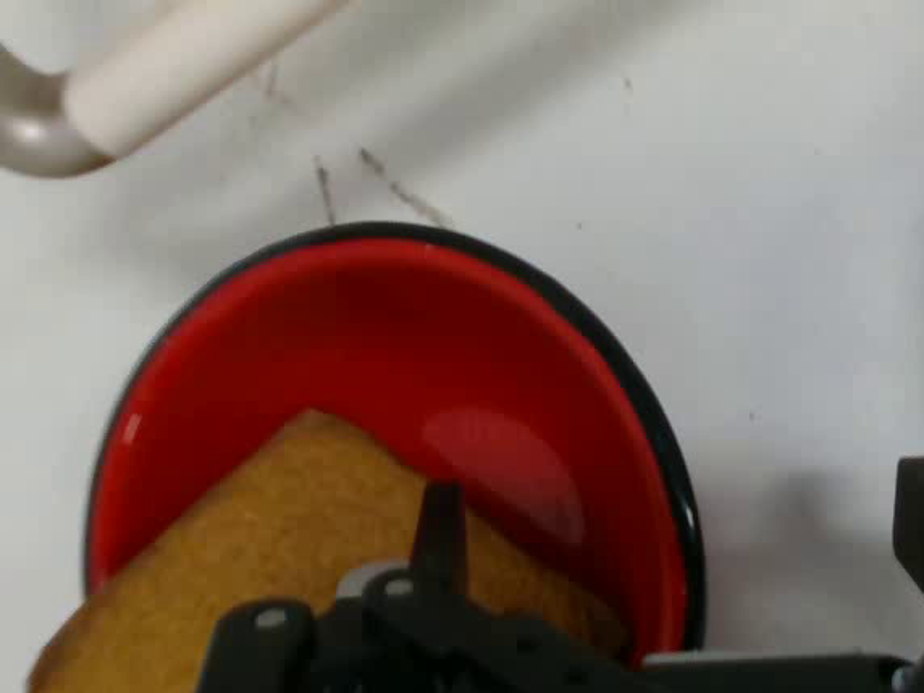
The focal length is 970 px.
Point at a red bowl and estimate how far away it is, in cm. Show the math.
Pixel: (414, 331)
Opposite edges: (124, 393), (682, 460)
Size in pixels = sqrt((682 - 124)^2 + (460 - 393)^2) = 562 px
Actual size: about 13.4 cm
Depth = focal length * actual size / size in pixels = 970 * 13.4 / 562 = 23.1 cm
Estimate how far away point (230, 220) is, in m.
0.288
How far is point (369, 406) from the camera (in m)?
0.263
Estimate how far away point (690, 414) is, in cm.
24.2
